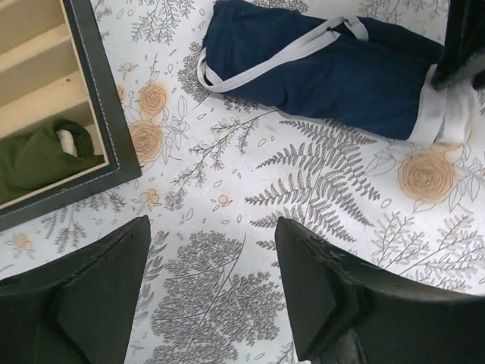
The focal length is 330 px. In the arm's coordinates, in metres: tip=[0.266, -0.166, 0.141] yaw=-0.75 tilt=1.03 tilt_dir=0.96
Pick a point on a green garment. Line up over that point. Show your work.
Green garment: at (32, 159)
Where the gripper would land: (246, 229)
Error right in the image ~ -0.160 m
Error up in the image ~ 0.053 m
Image right, in the arm's axes = (cos(yaw), sin(yaw)) = (cos(-0.75), sin(-0.75)) = (0.732, -0.682)
Image up, in the arm's axes = (-sin(yaw), cos(yaw)) = (0.682, 0.732)
Move = error right * image right + error up * image up = -0.160 * (0.732, -0.682) + 0.053 * (0.682, 0.732) = (-0.081, 0.148) m
New position = tip + move = (0.266, -0.166) + (-0.081, 0.148) = (0.185, -0.018) m
Distance to move = sqrt((-0.081)**2 + 0.148**2) = 0.169 m
Lined up before the move (within 0.02 m)? 0.169 >= 0.02, so no
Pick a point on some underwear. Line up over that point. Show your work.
Underwear: at (339, 72)
Where the gripper would land: (246, 229)
Error right in the image ~ 0.077 m
Error up in the image ~ 0.120 m
Image right, in the arm's axes = (cos(yaw), sin(yaw)) = (cos(-0.75), sin(-0.75)) = (0.732, -0.682)
Image up, in the arm's axes = (-sin(yaw), cos(yaw)) = (0.682, 0.732)
Move = error right * image right + error up * image up = 0.077 * (0.732, -0.682) + 0.120 * (0.682, 0.732) = (0.138, 0.035) m
New position = tip + move = (0.266, -0.166) + (0.138, 0.035) = (0.404, -0.131) m
Distance to move = sqrt(0.138**2 + 0.035**2) = 0.142 m
Lined up before the move (within 0.02 m)? 0.142 >= 0.02, so no
